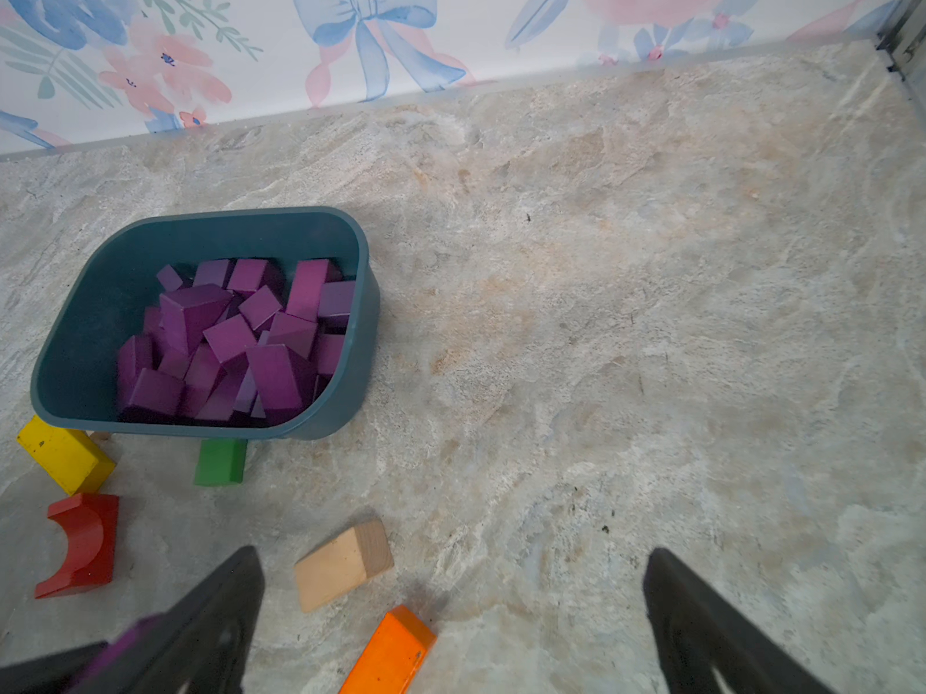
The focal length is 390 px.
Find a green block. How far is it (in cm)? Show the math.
Location: (222, 456)
Edges: (198, 459), (243, 465)
Apparent size = √((243 - 198)² + (465 - 459)²) = 45 px
Physical size ≈ 3.4 cm
Depth = focal length × physical size / apparent size = 390 × 3.4 / 45 = 29.5 cm
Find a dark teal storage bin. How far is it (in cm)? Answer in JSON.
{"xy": [291, 235], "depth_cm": 31.2}
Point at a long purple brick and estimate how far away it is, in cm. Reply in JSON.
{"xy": [338, 292], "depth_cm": 31.0}
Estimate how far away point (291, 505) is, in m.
0.289
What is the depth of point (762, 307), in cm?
29.4
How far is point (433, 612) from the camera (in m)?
0.250
